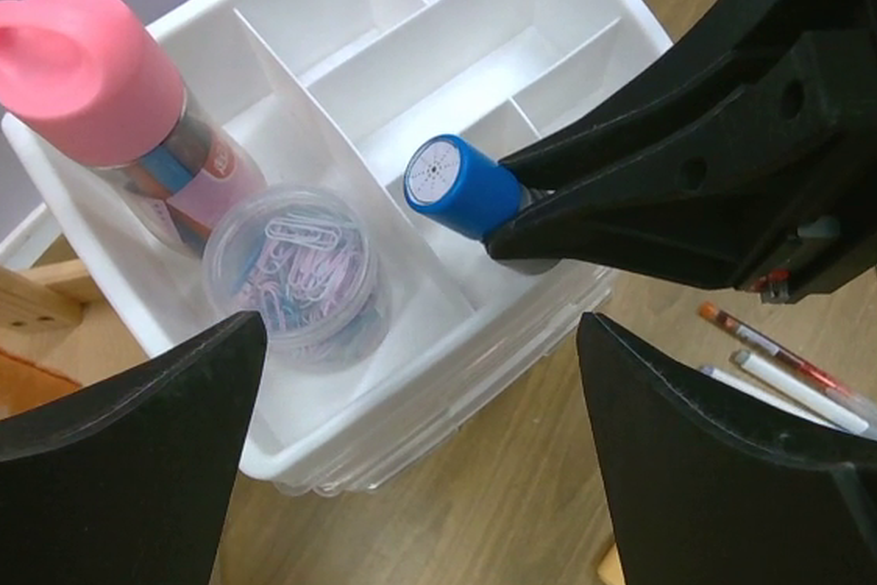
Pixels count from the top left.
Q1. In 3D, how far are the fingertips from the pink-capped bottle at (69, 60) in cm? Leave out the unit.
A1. 11.3

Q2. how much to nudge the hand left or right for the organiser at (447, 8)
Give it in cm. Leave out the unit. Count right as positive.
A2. 0.7

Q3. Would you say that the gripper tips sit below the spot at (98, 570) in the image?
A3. no

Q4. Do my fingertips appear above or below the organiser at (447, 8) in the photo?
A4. below

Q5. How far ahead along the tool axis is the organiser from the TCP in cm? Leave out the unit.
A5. 16.4

